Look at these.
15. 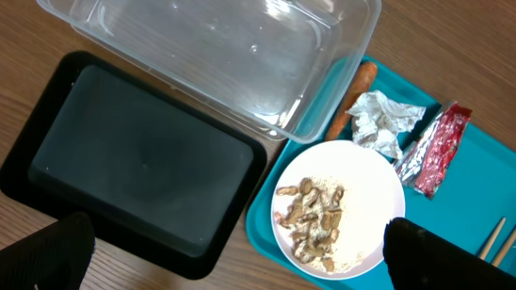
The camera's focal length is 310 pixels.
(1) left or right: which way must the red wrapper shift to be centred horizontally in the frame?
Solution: left
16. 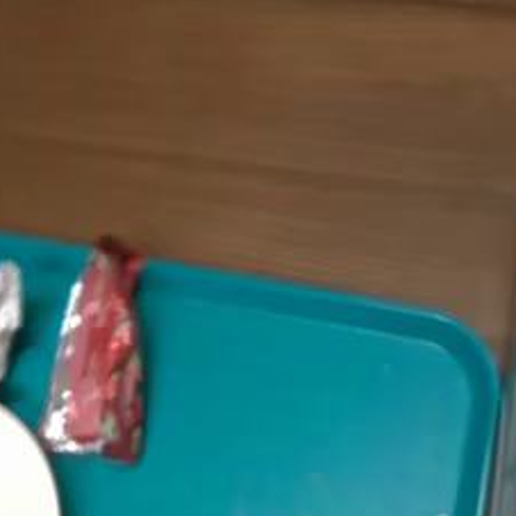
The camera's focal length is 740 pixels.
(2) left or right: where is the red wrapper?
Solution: left
